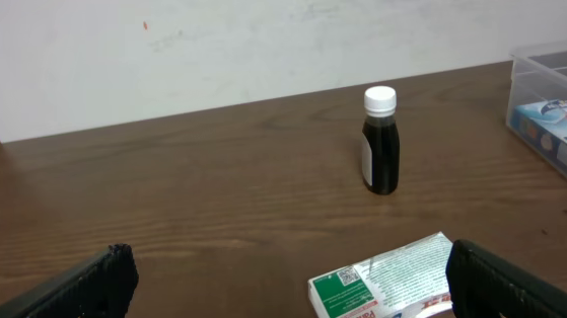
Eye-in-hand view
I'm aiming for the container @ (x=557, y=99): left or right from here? Right
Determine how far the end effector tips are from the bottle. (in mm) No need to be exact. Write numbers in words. Two hundred fifty-six millimetres
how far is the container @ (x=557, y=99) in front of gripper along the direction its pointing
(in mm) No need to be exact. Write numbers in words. Two hundred forty-five millimetres
